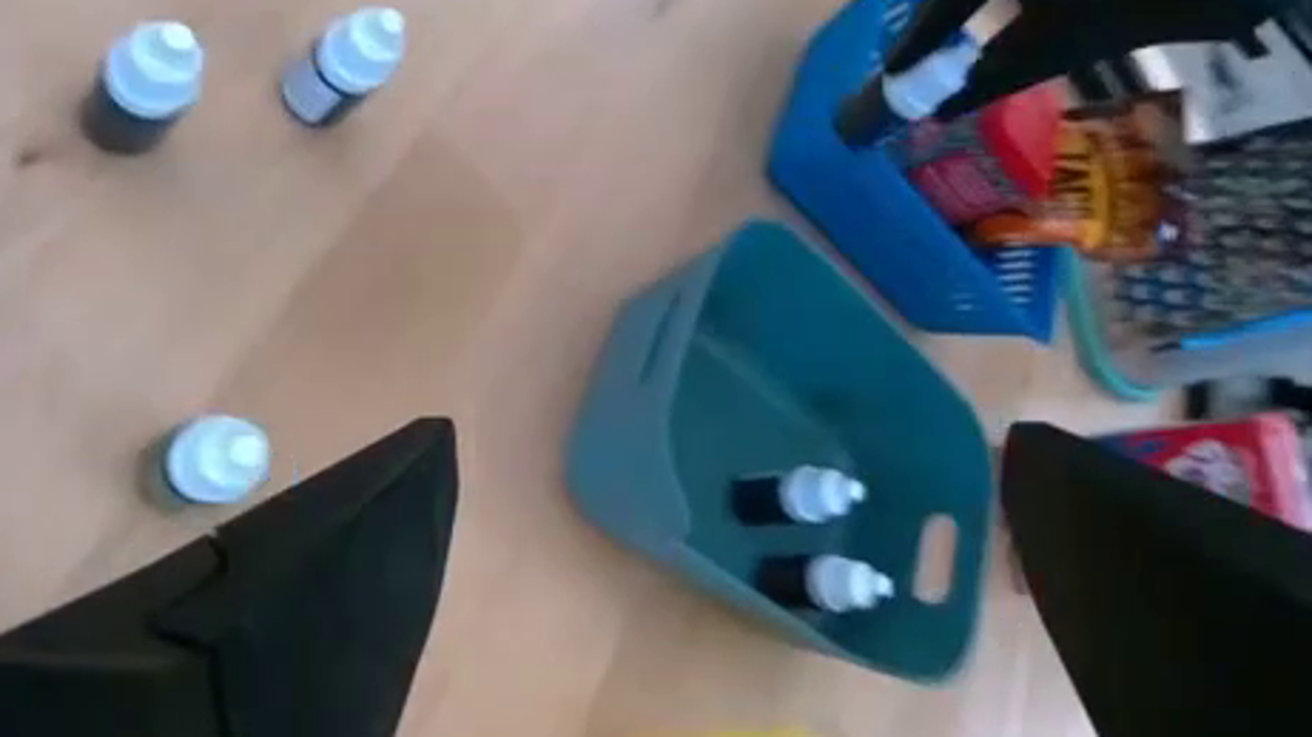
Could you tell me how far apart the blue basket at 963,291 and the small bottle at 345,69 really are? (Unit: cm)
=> 27.0 centimetres
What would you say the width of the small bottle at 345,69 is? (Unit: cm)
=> 1.8 centimetres
